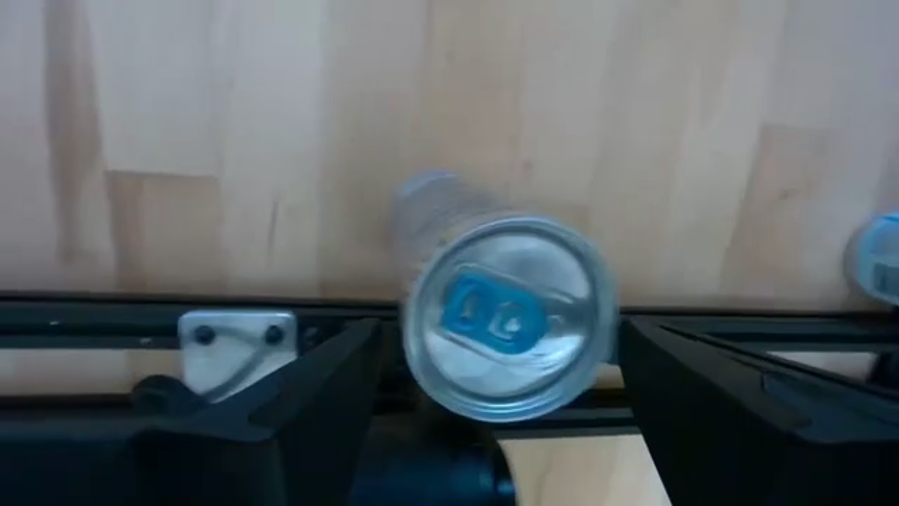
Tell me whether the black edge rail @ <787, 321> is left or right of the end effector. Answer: right
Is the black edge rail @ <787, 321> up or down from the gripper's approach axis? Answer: down
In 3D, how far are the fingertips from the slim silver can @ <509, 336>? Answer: around 0.3 centimeters
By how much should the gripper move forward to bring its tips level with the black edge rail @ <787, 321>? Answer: around 15.0 centimeters
